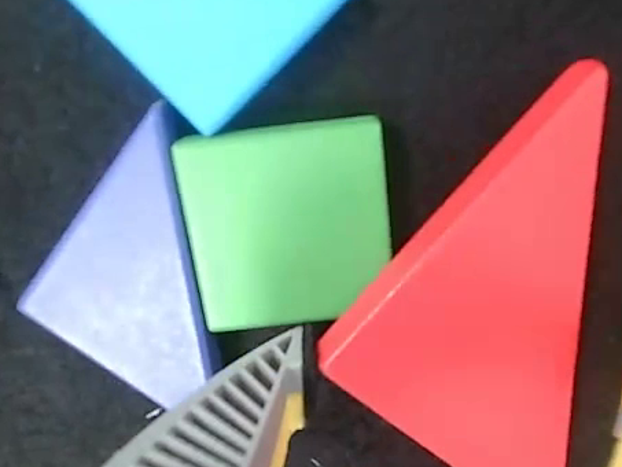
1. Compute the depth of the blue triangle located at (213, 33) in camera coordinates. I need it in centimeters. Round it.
10
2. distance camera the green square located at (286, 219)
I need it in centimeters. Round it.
10
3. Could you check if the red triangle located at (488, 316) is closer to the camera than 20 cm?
Yes.
